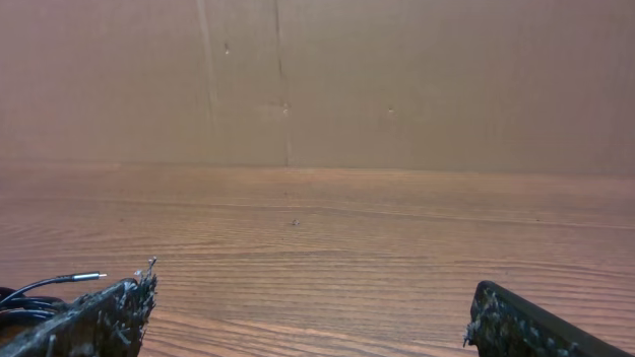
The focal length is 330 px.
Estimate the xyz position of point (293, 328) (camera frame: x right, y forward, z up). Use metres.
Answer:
(-0.023, 0.307, -0.140)

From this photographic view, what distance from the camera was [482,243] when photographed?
15.89 inches

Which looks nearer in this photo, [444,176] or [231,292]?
[231,292]

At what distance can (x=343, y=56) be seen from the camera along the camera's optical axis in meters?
0.552

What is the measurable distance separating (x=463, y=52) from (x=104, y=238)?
607 mm

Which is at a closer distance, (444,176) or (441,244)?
(441,244)

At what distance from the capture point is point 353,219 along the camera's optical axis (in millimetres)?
469

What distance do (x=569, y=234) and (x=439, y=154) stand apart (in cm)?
23.2

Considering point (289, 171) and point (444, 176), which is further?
point (289, 171)

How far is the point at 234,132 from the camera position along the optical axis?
2.107 ft

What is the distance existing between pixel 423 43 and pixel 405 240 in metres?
0.319

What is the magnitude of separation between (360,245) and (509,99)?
0.356 m

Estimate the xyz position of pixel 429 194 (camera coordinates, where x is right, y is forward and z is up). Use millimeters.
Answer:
(177, 525, -25)

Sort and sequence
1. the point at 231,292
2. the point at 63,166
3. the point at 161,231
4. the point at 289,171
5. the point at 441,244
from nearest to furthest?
the point at 231,292 → the point at 441,244 → the point at 161,231 → the point at 289,171 → the point at 63,166

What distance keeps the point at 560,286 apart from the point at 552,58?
35.6 centimetres

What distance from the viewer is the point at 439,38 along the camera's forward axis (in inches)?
20.37

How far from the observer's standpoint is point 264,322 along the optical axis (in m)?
0.315

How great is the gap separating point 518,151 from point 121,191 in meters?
0.705

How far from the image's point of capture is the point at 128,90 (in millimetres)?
646

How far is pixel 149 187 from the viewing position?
23.78 inches

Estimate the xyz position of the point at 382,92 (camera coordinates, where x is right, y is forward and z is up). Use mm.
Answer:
(111, 565, 147)

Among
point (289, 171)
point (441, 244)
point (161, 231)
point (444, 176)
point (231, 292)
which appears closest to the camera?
point (231, 292)

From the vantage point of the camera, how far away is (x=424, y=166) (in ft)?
1.980
